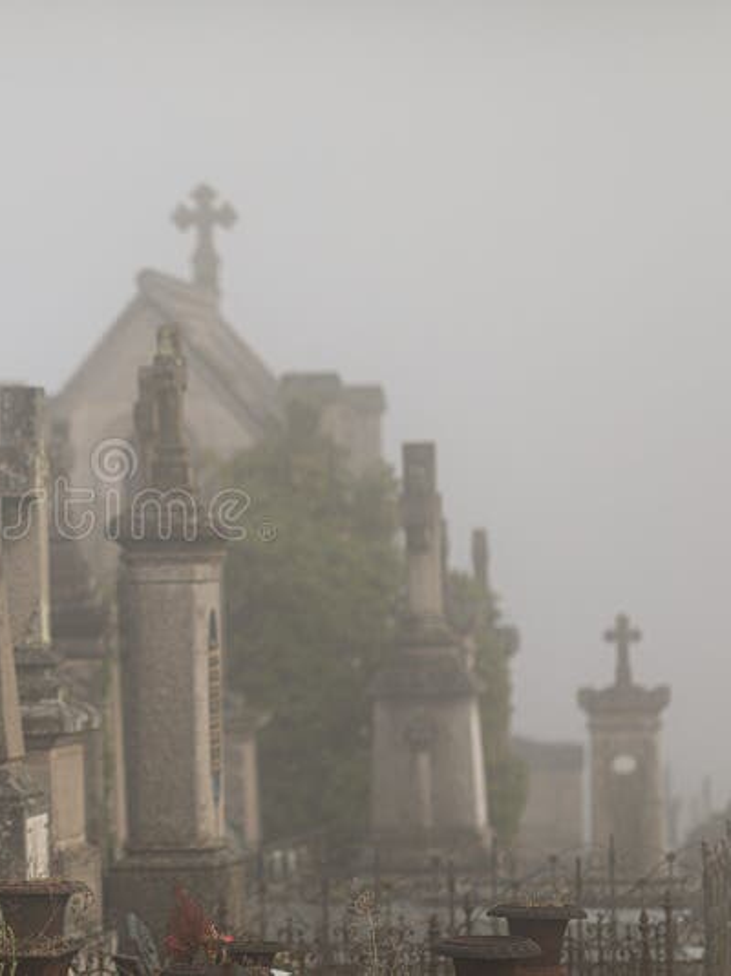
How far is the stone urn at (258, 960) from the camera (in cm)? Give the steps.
Edge pixels: (225, 951), (281, 951)
Real span ≈ 27.5 cm
Apparent span = 281 − 225 = 56 px
Focal length ≈ 2890 px
Depth = focal length × real span / apparent span = 2890 × 27.5 / 56 = 1419.2 cm
